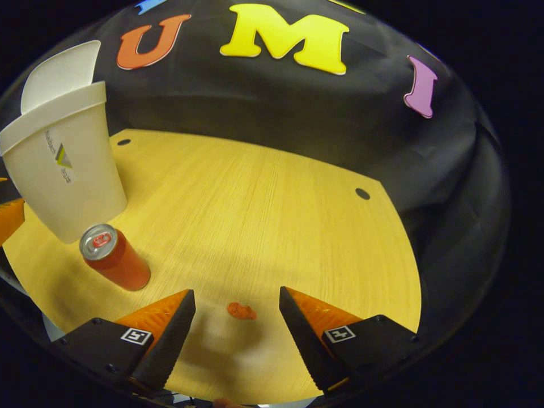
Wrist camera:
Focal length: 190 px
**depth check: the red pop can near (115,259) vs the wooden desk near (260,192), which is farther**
The wooden desk.

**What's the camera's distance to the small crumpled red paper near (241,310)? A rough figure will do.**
201mm.

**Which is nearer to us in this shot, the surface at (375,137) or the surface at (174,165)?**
The surface at (174,165).

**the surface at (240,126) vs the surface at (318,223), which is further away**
The surface at (240,126).

